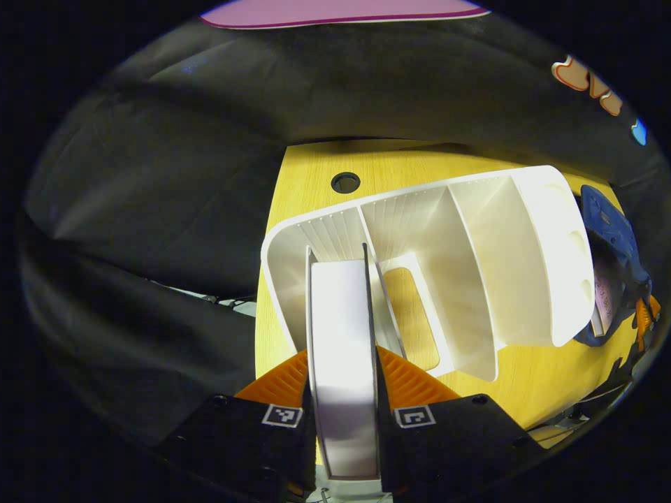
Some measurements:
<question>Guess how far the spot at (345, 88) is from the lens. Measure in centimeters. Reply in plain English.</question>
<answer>Approximately 20.0 centimeters.</answer>
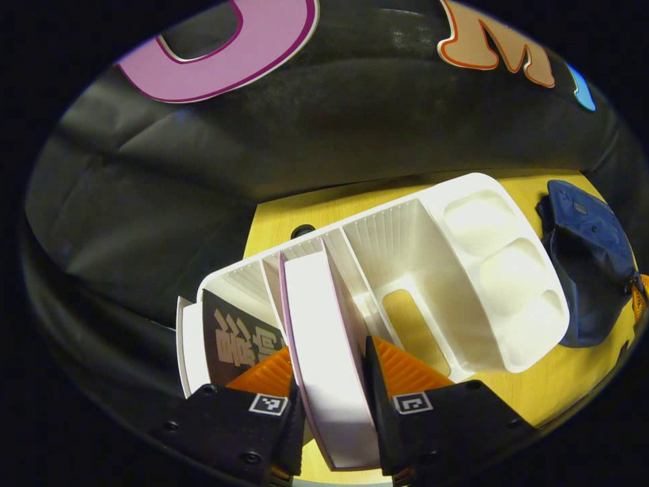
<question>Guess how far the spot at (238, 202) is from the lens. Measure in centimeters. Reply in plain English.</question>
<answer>Approximately 41.6 centimeters.</answer>
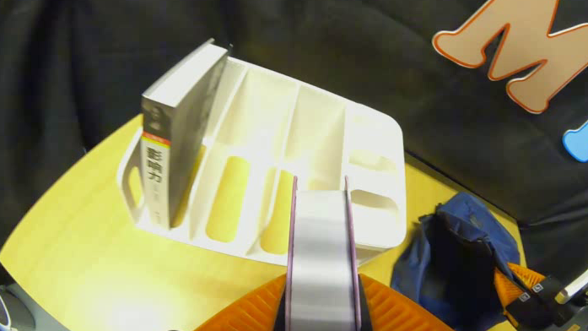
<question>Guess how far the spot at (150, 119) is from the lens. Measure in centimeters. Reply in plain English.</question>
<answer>Approximately 17.8 centimeters.</answer>
